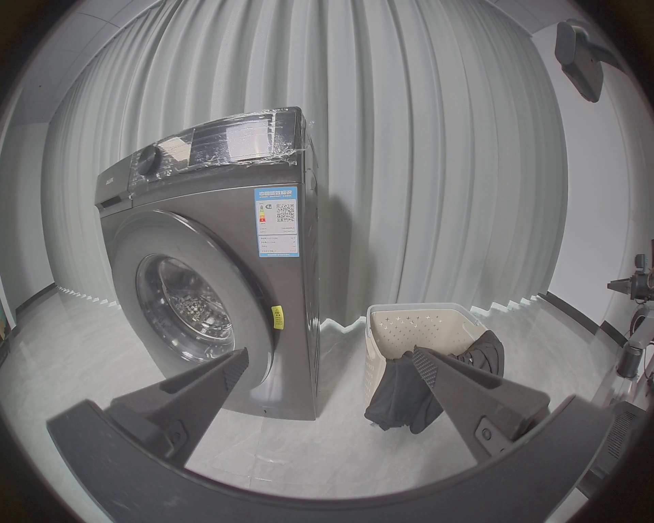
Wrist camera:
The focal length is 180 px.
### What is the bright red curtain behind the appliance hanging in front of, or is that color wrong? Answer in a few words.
The curtain is pale gray-white, not red.

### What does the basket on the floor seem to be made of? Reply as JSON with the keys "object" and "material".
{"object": "basket", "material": "plastic"}

### The blue label located at <277, 222> is how far from the camera?
Approx. 10.3 inches.

### I'm trying to tell which is farther from the camera, pixel <253, 320> or pixel <324, 352>.
Pixel <324, 352>.

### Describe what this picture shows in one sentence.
A gripper's two dark jaws reach into a room where a dark gray front-loading washing machine stands beside a light-colored basket with black cloth hanging over its edge, in front of a pale curtain.

